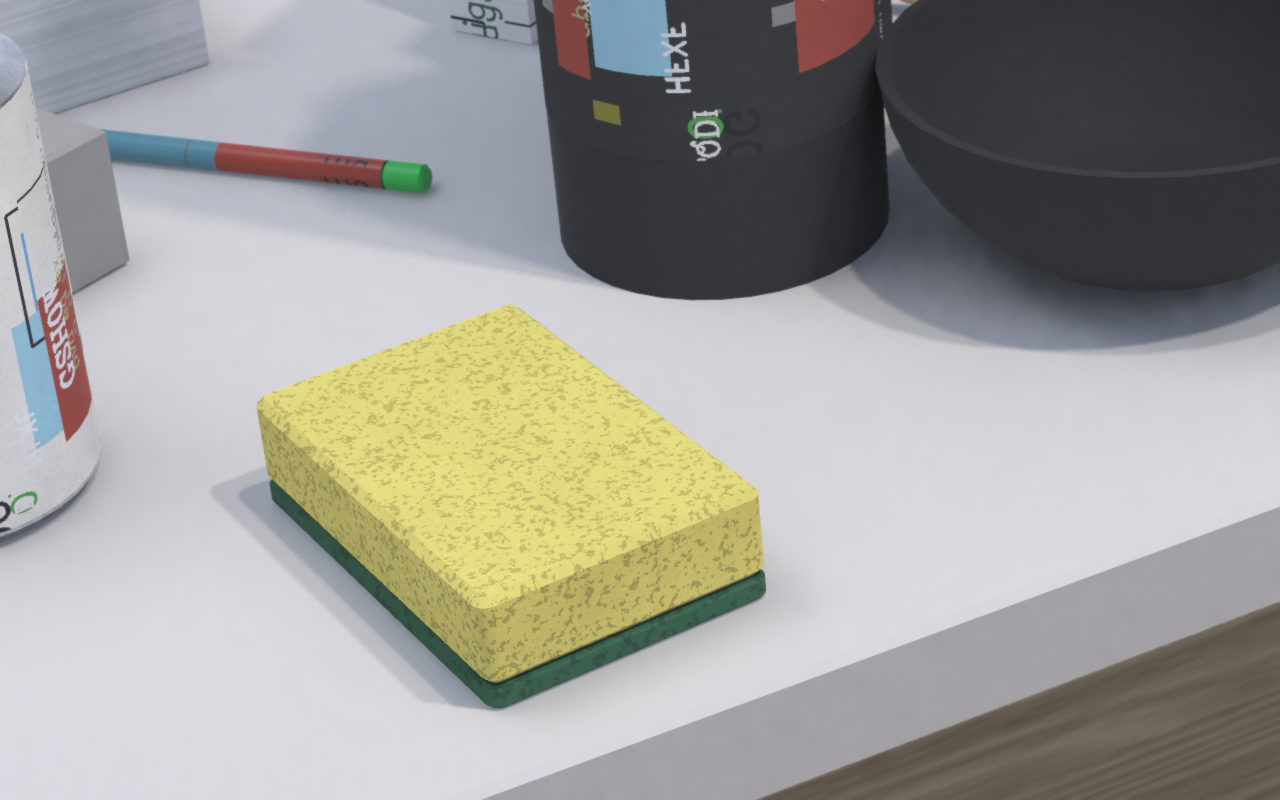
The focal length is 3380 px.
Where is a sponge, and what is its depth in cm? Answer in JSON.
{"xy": [511, 503], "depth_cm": 73.5}
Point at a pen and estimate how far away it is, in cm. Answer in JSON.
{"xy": [269, 161], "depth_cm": 94.0}
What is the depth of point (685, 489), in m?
0.734
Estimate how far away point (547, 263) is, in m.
0.888
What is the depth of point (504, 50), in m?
1.004
